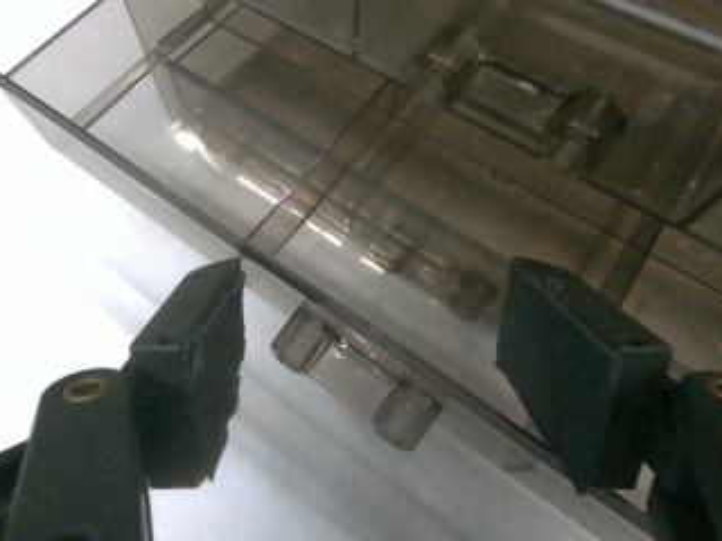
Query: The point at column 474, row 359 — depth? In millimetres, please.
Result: It's about 146 millimetres away.
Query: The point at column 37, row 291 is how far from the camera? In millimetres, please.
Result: Estimated at 154 millimetres.
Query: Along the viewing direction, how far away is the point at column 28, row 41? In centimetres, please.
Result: The point at column 28, row 41 sits about 20.3 centimetres away.
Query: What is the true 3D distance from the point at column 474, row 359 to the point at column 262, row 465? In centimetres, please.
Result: approx 6.8 centimetres
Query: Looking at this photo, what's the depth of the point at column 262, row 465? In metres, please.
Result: I'd say 0.136 metres.
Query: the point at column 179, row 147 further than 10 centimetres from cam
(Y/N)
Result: Y.
